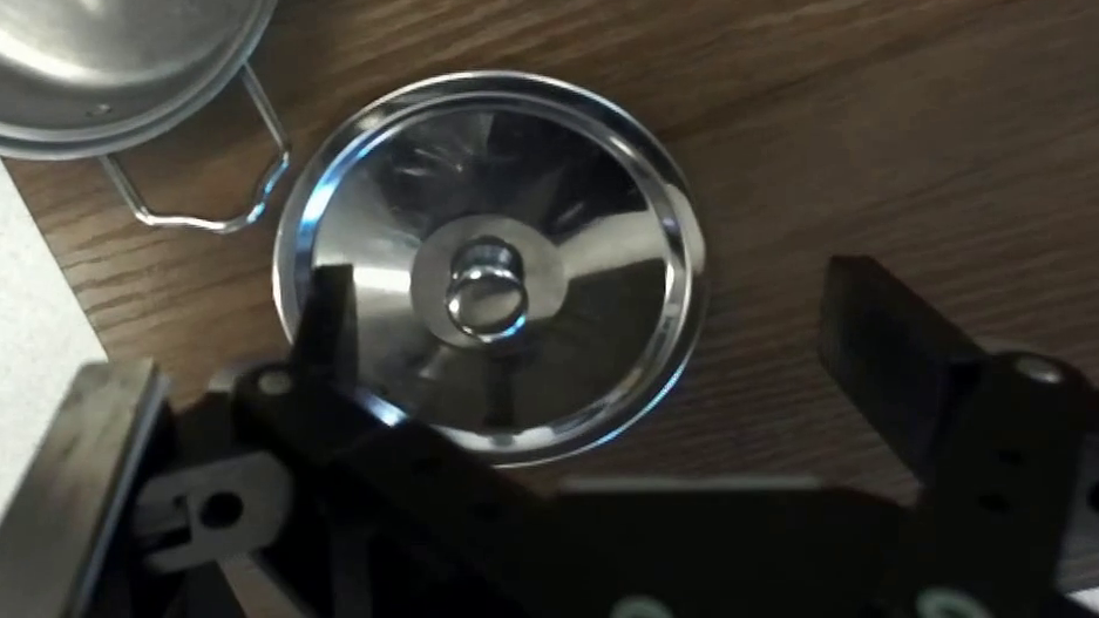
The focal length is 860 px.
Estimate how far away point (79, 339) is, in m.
1.000
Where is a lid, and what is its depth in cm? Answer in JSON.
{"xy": [492, 191], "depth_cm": 18.8}
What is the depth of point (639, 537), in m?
0.087
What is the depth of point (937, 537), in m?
0.080
